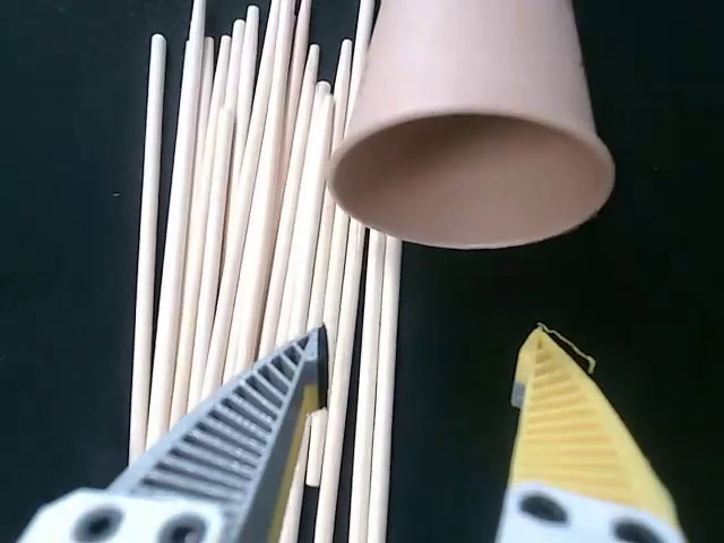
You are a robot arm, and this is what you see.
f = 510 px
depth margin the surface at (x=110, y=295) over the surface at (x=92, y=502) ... 122 millimetres.
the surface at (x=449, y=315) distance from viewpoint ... 173 millimetres.
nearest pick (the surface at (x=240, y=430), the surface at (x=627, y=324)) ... The surface at (x=240, y=430).
